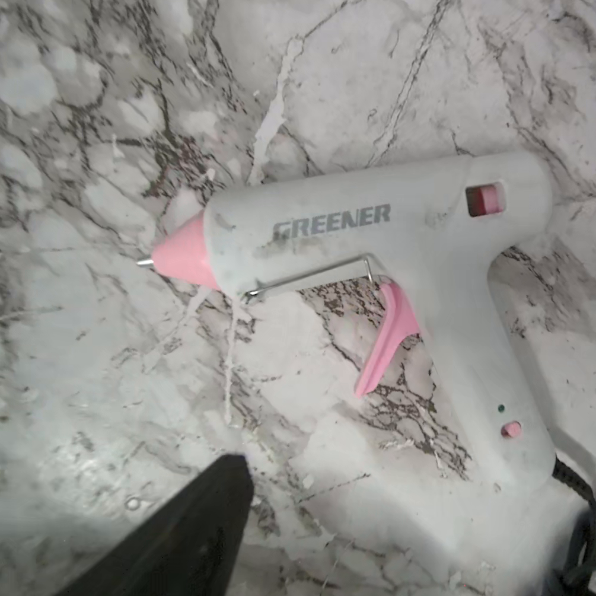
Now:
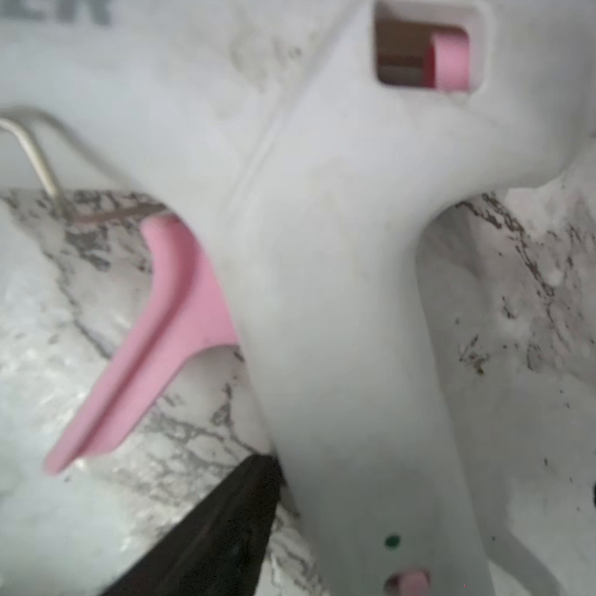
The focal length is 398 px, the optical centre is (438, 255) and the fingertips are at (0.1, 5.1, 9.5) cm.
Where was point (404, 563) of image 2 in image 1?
[508, 418]
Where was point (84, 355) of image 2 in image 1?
[337, 358]
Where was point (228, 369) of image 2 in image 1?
[401, 356]
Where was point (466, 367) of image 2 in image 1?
[515, 335]
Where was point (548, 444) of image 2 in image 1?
[567, 371]
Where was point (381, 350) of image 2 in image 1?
[482, 320]
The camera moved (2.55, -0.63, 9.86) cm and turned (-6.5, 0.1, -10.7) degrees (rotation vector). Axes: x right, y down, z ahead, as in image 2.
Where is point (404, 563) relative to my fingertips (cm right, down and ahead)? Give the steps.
Match in image 1: (508, 418)
Lens distortion: small
Corrected for the turn = (508, 418) rotated by (6.5, -0.1, 10.7) degrees = (478, 377)
Shift in y = 377 − 563 = -186 px
Pixels from centre = 377 − 255 = 122 px
Depth = (focal length × move down − pixels from centre × move ahead) / shift = (398 × (-0.63) − 122 × 9.86) / (-186) = (-250.74 − 1202.92) / (-186) = -1453.66 / (-186) = 7.8 cm
Right of the camera ≈ -0.7 cm
Down from the camera ≈ 5.6 cm
From the fingertips = (right, down, depth) − fingertips = (-0.7, 5.6, 7.8) − (0.1, 5.1, 9.5) = (-0.8, 0.5, -1.7) cm
Would the fingertips close on that exact spot? yes
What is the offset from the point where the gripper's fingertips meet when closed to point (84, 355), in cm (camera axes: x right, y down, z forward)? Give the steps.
Match in image 1: (337, 358)
Lens distortion: small
Corrected for the turn = (337, 358) rotated by (6.5, -0.1, 10.7) degrees = (325, 291)
Shift in x = 325 − 84 = 241 px
Pixels from centre = 325 − 438 = -113 px
Depth = (focal length × move right − pixels from centre × move ahead) / shift = (398 × 2.55 − (-113) × 9.86) / 241 = (1014.9 − (-1114.18)) / 241 = 2129.08 / 241 = 8.8 cm
Right of the camera = (x − centre x) × depth / focal length = (84 − 438) × 8.8 / 398 = -7.8 cm
Down from the camera = (y − centre y) × depth / focal length = (355 − 255) × 8.8 / 398 = 2.2 cm
From the fingertips = (right, down, depth) − fingertips = (-7.8, 2.2, 8.8) − (0.1, 5.1, 9.5) = (-7.9, -2.9, -0.7) cm
Would the fingertips close on that exact spot? no
